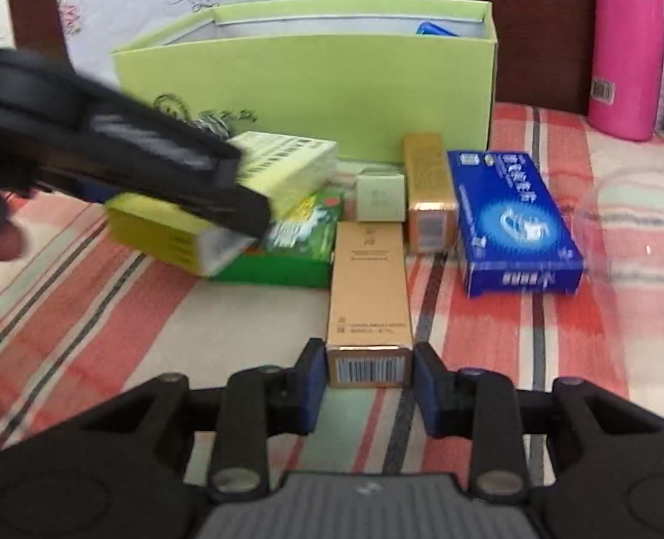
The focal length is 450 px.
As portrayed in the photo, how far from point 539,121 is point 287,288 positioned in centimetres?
25.8

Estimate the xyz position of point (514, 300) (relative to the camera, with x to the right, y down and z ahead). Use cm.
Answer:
(8.4, 1.5, 19.6)

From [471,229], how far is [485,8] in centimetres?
24.6

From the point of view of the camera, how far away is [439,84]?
246mm

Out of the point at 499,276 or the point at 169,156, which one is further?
the point at 499,276

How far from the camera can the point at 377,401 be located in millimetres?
161

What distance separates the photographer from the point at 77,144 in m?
0.091

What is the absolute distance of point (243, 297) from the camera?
0.212 meters

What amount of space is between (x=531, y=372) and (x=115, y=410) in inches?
5.94

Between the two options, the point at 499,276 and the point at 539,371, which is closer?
the point at 539,371

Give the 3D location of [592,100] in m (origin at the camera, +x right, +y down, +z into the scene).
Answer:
(0.222, -0.144, 0.320)

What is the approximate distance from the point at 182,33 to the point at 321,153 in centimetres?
24.7

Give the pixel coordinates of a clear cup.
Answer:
(645,243)

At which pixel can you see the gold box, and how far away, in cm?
[370, 291], 16.1 cm

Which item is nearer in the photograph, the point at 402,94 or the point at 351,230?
the point at 351,230

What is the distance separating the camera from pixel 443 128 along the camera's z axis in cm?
26.5

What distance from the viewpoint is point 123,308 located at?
0.209m

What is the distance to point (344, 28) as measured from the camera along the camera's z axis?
14.97 inches

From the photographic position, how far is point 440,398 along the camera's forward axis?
9.8cm
